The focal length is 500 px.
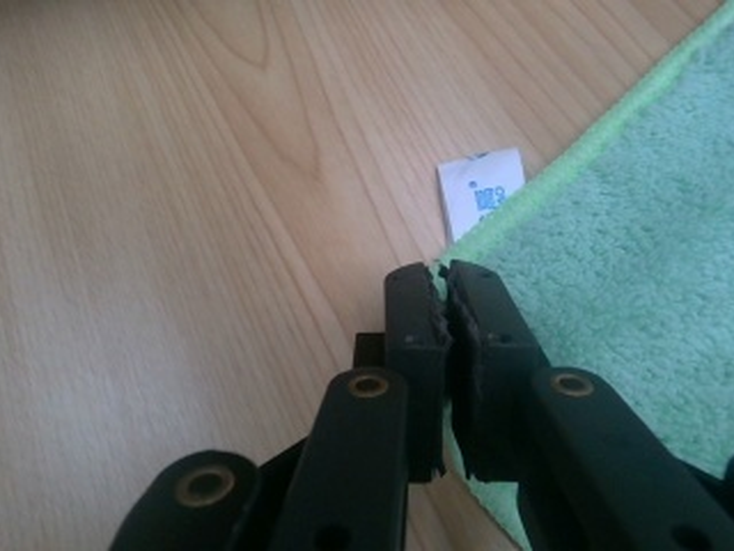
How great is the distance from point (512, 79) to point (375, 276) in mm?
69

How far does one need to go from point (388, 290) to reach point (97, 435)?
0.242ft

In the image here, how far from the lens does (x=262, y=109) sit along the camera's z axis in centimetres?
13.9

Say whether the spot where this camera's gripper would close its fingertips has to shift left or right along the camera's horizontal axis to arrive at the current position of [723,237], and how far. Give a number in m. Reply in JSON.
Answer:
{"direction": "right", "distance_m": 0.056}

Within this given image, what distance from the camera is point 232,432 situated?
11.0cm

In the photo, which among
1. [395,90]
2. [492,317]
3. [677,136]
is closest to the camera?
[492,317]

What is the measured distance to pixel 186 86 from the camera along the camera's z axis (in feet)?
0.47

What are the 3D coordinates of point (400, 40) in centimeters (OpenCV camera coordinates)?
(1.0, -6.8, 14.3)

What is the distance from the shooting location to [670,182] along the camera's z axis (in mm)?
103

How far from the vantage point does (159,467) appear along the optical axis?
0.11 metres

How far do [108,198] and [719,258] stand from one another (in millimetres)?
142

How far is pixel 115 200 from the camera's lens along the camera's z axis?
13.2 centimetres

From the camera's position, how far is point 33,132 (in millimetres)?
142

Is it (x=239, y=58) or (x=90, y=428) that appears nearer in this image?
(x=90, y=428)

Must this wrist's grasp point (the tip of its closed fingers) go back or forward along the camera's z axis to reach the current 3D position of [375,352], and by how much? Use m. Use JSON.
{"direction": "back", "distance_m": 0.029}

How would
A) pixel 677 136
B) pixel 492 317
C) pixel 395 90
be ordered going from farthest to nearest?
pixel 395 90 → pixel 677 136 → pixel 492 317

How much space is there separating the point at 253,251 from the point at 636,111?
100mm

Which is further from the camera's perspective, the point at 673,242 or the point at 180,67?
the point at 180,67

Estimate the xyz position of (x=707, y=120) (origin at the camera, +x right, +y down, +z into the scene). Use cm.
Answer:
(8.0, -3.6, 11.2)

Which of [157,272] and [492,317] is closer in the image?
[492,317]

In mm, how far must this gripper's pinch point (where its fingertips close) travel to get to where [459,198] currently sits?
30

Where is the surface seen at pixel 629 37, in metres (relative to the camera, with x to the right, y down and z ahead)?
(0.075, -0.068, 0.138)

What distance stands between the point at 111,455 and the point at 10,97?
10.7 cm

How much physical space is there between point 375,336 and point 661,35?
12.6 centimetres

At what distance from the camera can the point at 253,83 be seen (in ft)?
0.47

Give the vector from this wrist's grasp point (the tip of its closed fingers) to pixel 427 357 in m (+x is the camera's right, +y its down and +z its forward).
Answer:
(-0.006, 0.006, -0.038)

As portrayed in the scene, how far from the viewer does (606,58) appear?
0.14 metres
